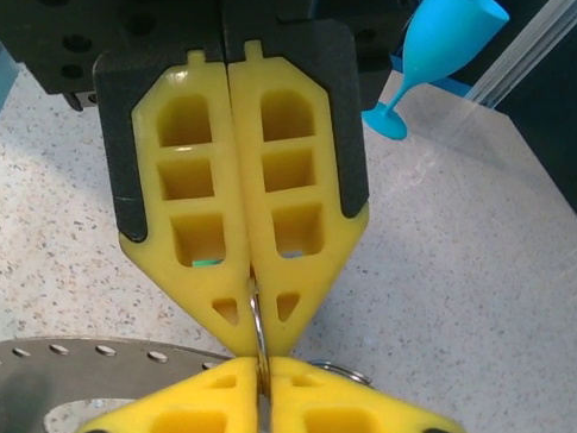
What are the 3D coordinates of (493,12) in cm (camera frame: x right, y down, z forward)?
(21.2, -21.2, 49.1)

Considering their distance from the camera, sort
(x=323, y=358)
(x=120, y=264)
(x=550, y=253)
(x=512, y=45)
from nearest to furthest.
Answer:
(x=120, y=264)
(x=323, y=358)
(x=550, y=253)
(x=512, y=45)

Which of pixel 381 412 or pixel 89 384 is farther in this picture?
pixel 89 384

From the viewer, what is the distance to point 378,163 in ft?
1.691

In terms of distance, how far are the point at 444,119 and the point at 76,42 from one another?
25.24 inches

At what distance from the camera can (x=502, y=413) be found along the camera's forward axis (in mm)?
365

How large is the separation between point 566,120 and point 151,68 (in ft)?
2.554

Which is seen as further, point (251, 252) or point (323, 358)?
point (323, 358)

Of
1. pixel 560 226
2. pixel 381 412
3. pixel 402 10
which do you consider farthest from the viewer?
pixel 560 226

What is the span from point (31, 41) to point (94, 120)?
27.4 centimetres

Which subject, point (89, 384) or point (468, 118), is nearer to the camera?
point (89, 384)

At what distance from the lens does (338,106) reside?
96 millimetres

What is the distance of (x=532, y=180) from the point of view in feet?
2.239

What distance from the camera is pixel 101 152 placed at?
340 mm

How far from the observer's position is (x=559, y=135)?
725 mm

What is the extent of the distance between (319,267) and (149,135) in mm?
43

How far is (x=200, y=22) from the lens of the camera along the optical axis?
99mm

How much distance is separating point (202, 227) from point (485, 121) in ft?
2.444

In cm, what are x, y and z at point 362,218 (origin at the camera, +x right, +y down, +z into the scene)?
(1.5, 0.0, 9.8)

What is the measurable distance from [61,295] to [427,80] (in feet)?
1.453

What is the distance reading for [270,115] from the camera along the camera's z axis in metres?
0.098

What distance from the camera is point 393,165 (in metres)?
0.527

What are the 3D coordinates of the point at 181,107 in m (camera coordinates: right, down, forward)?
(-0.022, -0.022, 0.093)
